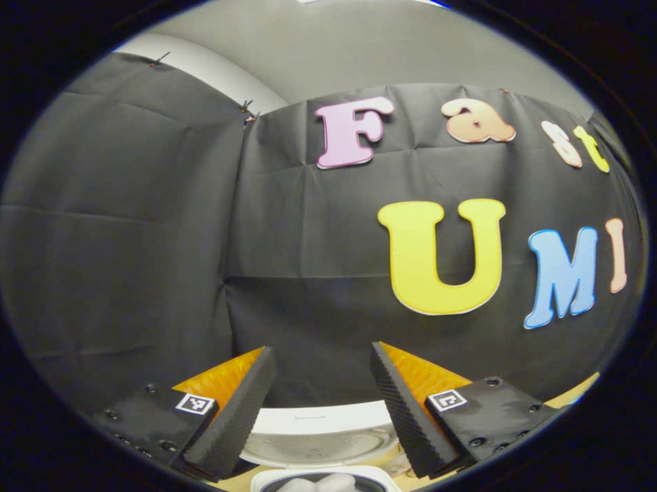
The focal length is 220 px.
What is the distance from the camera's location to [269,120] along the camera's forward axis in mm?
842

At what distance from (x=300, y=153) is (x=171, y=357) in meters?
0.920

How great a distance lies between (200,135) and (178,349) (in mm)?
879

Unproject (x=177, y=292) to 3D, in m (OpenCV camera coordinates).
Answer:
(-0.468, 0.166, 0.549)

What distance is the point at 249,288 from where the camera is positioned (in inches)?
27.79

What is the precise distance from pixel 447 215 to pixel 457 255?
127 mm

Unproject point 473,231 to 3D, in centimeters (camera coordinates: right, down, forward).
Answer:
(39.6, -4.4, 50.0)

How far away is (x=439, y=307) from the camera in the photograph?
1.681ft

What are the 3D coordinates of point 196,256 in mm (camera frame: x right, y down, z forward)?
(-437, 39, 629)

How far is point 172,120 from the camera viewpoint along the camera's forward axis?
1.664 feet

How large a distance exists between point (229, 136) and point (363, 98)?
60.2 centimetres

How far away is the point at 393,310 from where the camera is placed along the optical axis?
55.5cm

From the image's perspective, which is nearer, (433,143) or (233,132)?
(433,143)

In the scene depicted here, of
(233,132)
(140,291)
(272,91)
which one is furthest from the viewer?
(272,91)

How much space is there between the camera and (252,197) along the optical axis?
2.482ft

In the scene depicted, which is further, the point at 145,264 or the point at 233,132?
the point at 233,132

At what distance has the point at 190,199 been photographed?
623mm

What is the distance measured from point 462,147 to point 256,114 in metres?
1.003

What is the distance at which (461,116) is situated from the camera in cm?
54.2

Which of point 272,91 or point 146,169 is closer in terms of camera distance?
point 146,169

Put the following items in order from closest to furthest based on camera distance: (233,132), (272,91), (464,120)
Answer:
1. (464,120)
2. (233,132)
3. (272,91)

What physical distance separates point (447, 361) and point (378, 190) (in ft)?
2.023

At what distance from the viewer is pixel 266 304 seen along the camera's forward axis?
68.0 cm
